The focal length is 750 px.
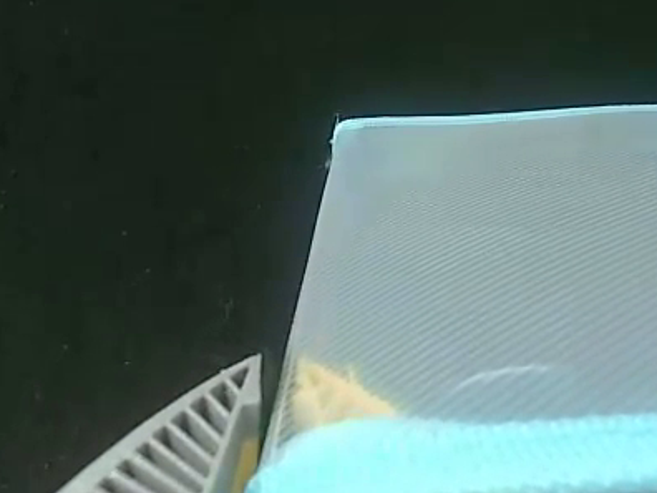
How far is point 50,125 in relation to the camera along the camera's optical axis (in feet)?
1.370

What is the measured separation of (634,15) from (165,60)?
254 millimetres

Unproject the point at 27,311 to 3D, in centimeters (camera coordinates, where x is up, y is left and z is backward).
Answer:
(-3.3, 15.1, -38.3)

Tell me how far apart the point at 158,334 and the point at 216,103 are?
129mm

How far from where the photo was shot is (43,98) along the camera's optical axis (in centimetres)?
42.4

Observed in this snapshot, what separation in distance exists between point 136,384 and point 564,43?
0.282m

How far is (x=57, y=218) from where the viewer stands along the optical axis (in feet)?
1.308

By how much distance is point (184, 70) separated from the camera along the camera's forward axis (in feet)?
1.381

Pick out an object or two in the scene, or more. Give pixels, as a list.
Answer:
- pouch (581,283)

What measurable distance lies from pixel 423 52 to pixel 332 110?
0.059m

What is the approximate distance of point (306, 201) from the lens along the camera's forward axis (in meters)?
0.390

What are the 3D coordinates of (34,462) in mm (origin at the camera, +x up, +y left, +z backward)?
(-102, 139, -358)

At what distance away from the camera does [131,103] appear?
41.7 cm

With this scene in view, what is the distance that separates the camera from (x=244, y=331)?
1.211 ft

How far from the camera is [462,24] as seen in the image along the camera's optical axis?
1.358ft
